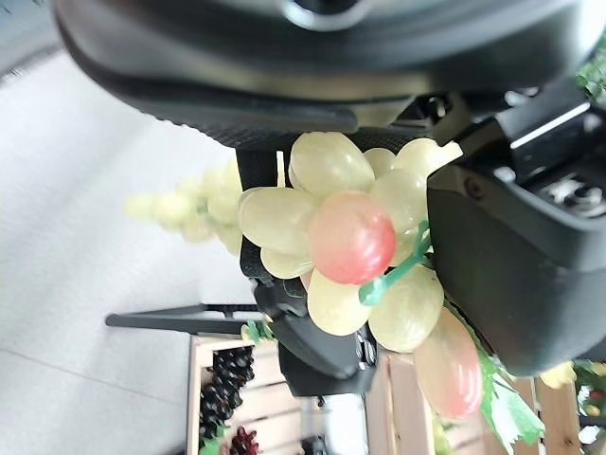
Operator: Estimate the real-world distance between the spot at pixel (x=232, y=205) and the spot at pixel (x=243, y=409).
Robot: Roughly 0.638 m.
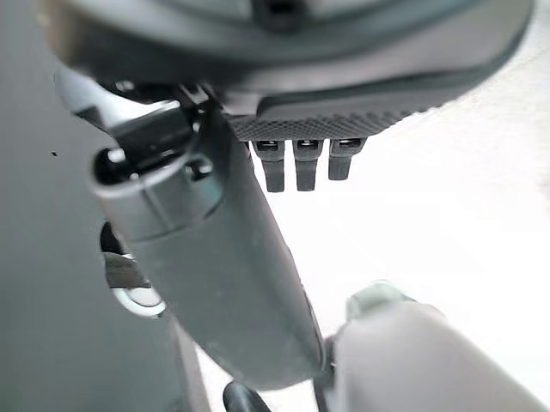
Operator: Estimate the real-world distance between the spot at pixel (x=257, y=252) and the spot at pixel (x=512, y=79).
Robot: Roughly 0.749 m.
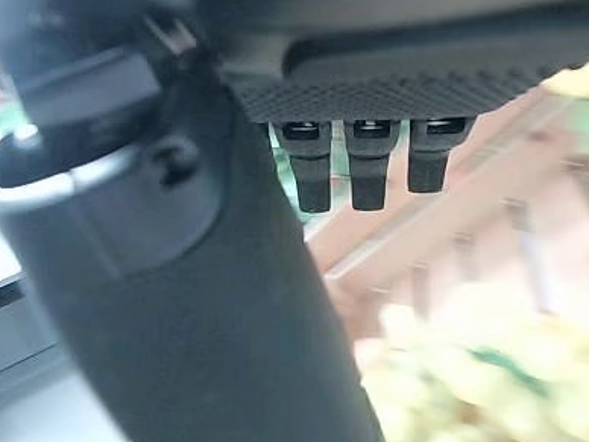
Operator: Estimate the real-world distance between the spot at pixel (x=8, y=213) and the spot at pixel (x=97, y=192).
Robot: Roughly 0.010 m.
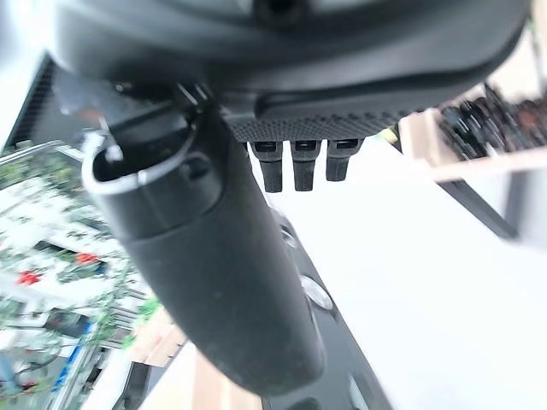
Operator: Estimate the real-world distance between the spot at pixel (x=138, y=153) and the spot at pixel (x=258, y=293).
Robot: Roughly 0.047 m.
